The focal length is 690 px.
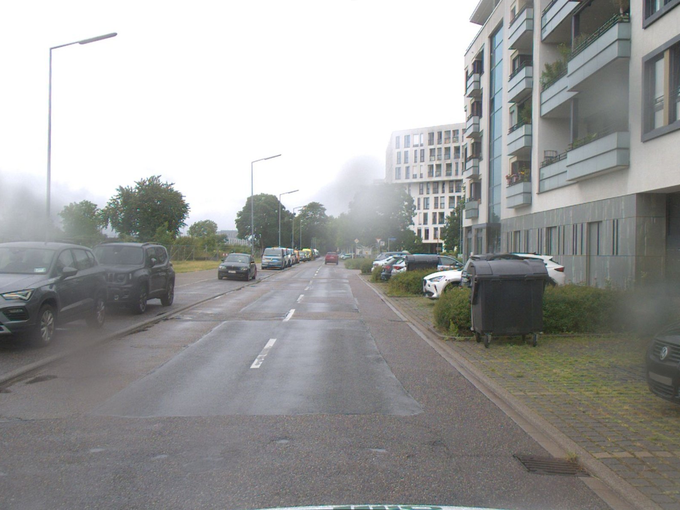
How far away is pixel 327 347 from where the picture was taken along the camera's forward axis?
11.8 m

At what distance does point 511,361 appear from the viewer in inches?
428

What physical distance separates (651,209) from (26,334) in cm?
1966

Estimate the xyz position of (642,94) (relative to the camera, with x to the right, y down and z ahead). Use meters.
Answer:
(9.96, -5.05, 22.41)

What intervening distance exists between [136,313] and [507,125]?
28.7m

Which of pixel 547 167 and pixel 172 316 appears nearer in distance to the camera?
pixel 172 316

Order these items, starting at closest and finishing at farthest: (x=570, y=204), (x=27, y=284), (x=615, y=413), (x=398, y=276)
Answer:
(x=615, y=413) → (x=27, y=284) → (x=398, y=276) → (x=570, y=204)

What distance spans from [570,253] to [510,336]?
18344 millimetres

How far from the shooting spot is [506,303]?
11.9m

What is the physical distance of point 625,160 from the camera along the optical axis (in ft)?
76.2

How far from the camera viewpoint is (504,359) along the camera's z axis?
437 inches

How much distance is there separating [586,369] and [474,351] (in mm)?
2427

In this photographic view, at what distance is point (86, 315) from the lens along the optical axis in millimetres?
12844

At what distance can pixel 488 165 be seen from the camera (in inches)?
1771

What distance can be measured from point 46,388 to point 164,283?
10.5m

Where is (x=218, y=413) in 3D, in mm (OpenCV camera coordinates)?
(-1210, 1500, 6858)

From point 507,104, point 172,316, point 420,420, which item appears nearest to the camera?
point 420,420

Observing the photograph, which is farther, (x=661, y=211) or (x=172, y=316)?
(x=661, y=211)

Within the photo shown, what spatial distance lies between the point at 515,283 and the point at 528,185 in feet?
78.2

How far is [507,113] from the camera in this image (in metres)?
39.8

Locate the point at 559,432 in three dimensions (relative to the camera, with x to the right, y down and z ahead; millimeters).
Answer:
(2064, 1595, 6443)

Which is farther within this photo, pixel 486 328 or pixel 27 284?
pixel 486 328

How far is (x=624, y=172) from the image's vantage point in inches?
933
